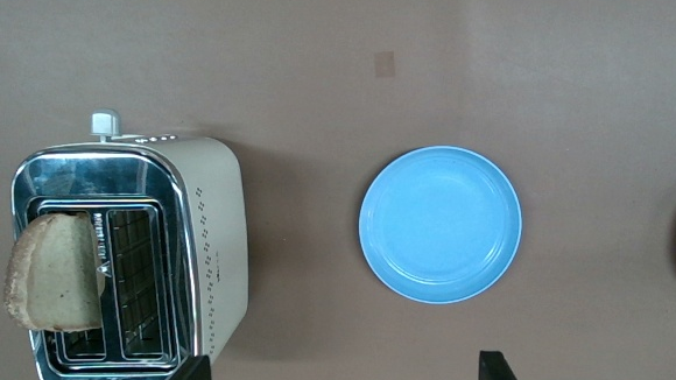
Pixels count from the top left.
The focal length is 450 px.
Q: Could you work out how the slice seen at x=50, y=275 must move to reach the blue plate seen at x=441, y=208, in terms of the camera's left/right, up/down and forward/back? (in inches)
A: right: 13.7 inches, then up: 1.9 inches, then forward: 7.7 inches
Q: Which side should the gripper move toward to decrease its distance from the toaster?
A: left
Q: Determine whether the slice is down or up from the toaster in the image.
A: down
